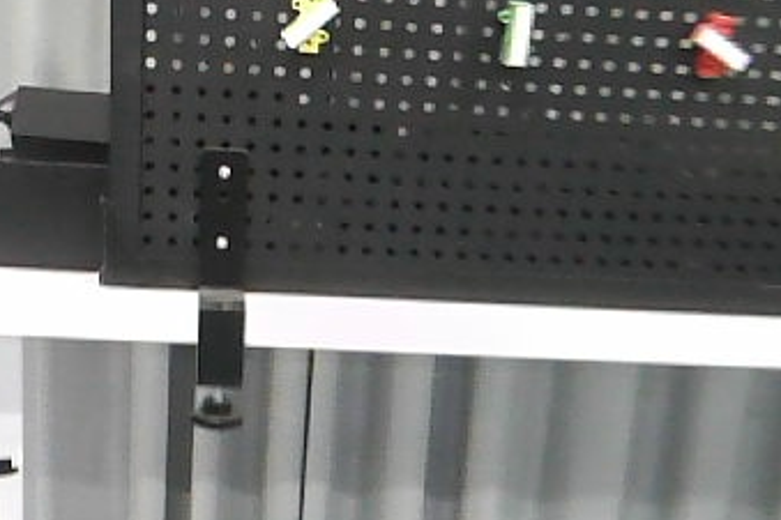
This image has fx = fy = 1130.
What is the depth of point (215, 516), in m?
1.522
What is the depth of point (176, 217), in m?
0.721
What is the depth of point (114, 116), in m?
0.700
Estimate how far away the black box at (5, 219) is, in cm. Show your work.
Physical size: about 7.6 cm
Edges: (3, 266), (9, 151)
Apparent size = sqrt((9 - 3)^2 + (266 - 151)^2) = 115 px
Depth = focal length * physical size / apparent size = 1130 * 7.6 / 115 = 74.7 cm
